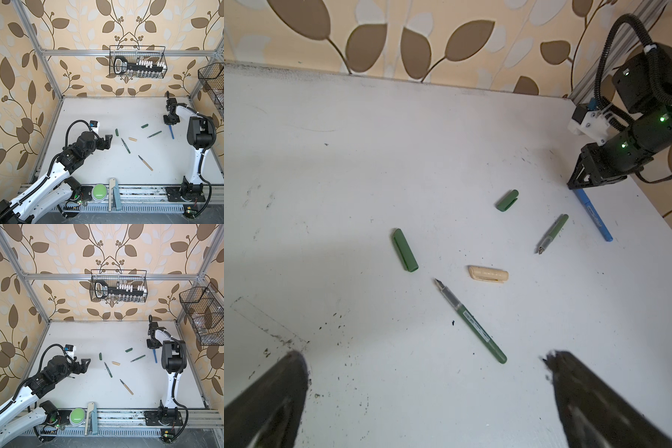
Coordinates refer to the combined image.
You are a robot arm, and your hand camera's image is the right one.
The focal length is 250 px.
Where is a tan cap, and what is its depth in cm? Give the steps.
Position in the image: (488, 273)
Edge pixels: (468, 271), (508, 278)
Apparent size = √((508 - 468)² + (278 - 271)²) = 41 px
True size ≈ 6.0 cm
Distance = focal length × true size / apparent size = 250 × 6.0 / 41 = 36.6 cm
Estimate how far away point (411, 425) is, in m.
0.249
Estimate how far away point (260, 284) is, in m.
0.269
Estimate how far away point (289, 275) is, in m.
0.283
